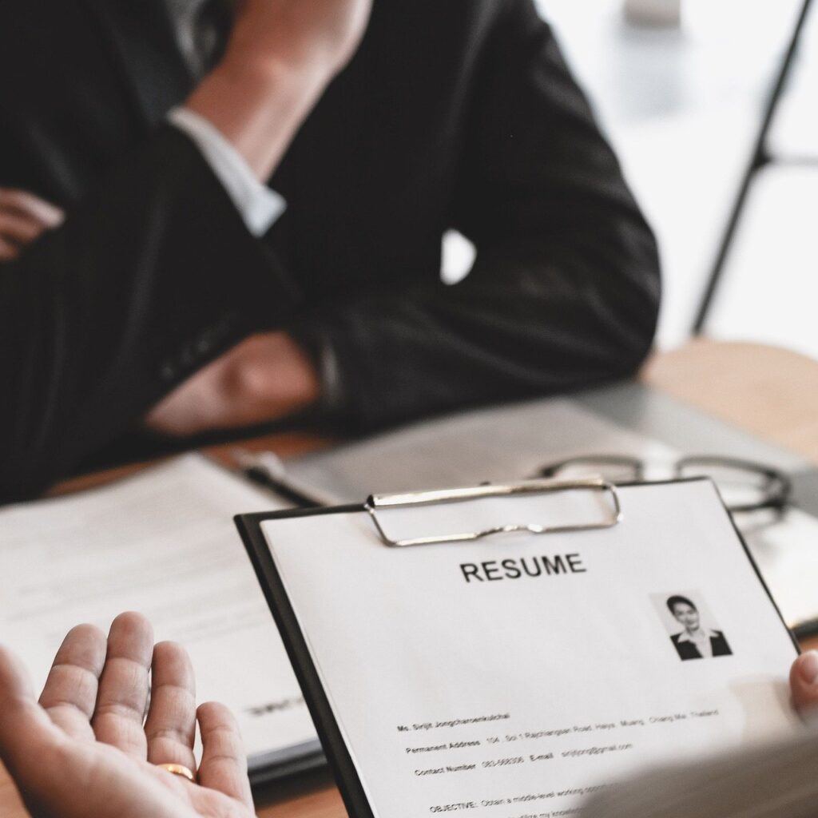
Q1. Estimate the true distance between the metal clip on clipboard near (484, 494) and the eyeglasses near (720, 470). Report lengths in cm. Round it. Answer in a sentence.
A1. The distance of the metal clip on clipboard near (484, 494) from the eyeglasses near (720, 470) is about 34 cm.

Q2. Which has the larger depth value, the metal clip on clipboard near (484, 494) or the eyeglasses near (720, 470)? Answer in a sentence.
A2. Of the metal clip on clipboard near (484, 494) and the eyeglasses near (720, 470), the one farther from the camera is the eyeglasses.

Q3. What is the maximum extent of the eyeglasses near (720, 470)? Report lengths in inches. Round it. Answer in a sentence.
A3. Measured along its longest side, the eyeglasses near (720, 470) is about 6 in.

